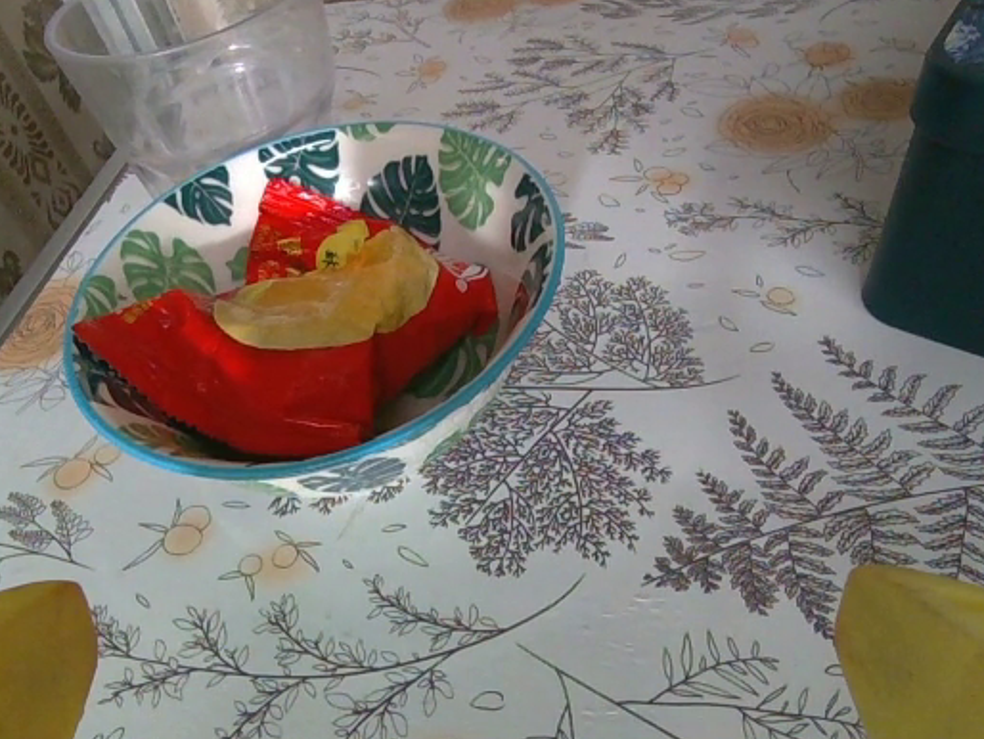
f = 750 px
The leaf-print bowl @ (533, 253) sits 10.4cm from the gripper's fingertips.
